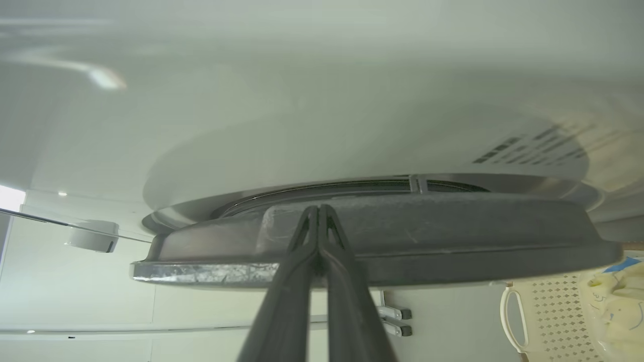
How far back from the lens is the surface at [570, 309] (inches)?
16.8
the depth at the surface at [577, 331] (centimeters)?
41.7
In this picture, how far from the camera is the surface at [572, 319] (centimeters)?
42.2
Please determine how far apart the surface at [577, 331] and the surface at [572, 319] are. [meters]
0.022
